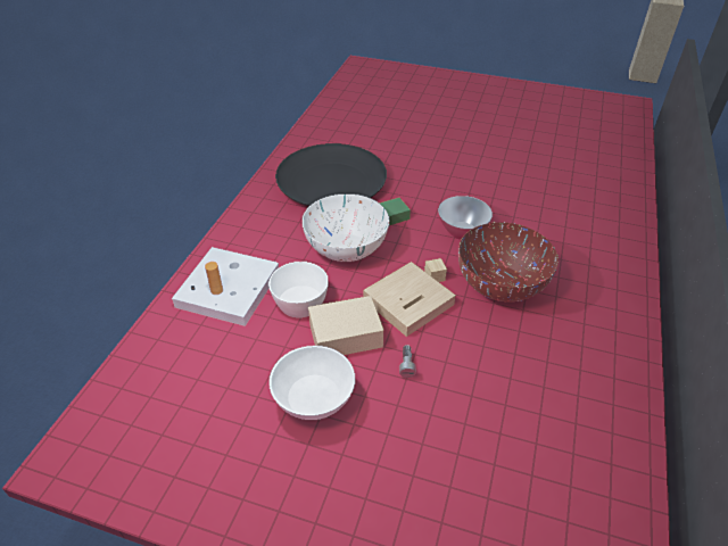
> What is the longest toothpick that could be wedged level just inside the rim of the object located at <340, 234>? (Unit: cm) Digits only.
17.7
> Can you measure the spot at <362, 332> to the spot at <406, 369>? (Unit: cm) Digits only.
10.2
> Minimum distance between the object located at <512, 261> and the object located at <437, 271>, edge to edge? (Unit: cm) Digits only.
2.9
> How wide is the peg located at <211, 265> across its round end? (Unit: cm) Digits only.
2.5
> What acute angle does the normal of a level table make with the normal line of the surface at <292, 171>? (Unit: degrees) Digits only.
25
